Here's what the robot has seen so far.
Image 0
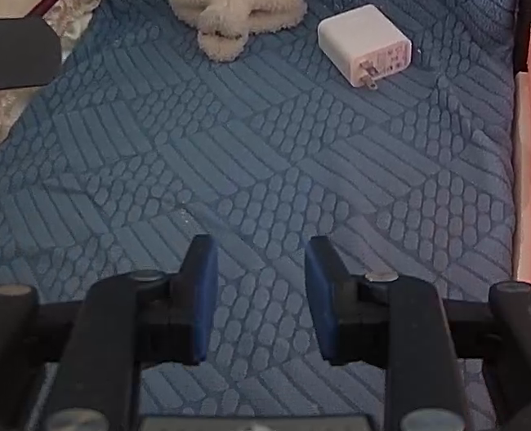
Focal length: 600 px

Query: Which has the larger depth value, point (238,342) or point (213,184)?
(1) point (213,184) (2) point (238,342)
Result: (1) point (213,184)
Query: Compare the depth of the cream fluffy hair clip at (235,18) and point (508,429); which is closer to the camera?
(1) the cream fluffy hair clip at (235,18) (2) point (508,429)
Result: (2) point (508,429)
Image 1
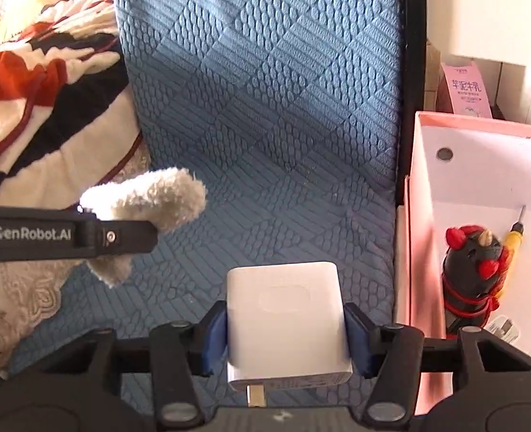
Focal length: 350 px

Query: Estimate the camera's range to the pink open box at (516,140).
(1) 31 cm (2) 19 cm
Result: (1) 31 cm
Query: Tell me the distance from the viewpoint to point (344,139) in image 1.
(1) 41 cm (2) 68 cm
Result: (1) 41 cm
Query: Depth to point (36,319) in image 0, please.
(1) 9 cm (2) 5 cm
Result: (1) 9 cm
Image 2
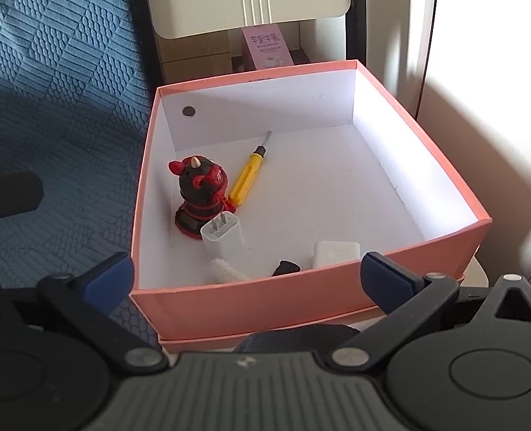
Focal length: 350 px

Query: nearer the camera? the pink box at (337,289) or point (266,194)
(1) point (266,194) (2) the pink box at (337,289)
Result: (2) the pink box at (337,289)
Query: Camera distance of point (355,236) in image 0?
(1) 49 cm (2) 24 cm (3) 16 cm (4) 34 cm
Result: (4) 34 cm
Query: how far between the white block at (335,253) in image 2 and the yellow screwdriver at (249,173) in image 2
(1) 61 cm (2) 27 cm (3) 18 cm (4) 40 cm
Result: (3) 18 cm
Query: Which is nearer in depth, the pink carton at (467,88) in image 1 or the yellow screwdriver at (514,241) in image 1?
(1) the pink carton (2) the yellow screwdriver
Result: (2) the yellow screwdriver
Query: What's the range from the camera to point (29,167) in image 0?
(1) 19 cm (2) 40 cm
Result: (2) 40 cm
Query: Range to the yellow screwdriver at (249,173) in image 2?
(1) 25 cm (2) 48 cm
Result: (2) 48 cm
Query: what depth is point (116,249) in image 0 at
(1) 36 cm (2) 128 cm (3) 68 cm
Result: (1) 36 cm
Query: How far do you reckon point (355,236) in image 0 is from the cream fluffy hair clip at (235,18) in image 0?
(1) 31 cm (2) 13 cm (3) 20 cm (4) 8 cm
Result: (3) 20 cm
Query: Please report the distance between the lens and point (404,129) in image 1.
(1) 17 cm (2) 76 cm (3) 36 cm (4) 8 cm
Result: (3) 36 cm
